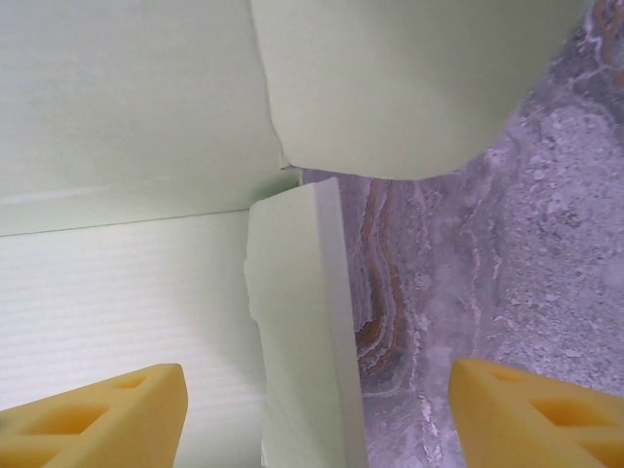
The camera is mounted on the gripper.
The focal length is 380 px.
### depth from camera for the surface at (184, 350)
I'd say 0.142 metres.

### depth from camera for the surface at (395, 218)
I'd say 0.140 metres.

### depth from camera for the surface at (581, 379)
I'd say 0.142 metres.

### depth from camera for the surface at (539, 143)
I'd say 0.139 metres.

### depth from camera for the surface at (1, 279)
I'd say 0.141 metres.

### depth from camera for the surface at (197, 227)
I'd say 0.138 metres.

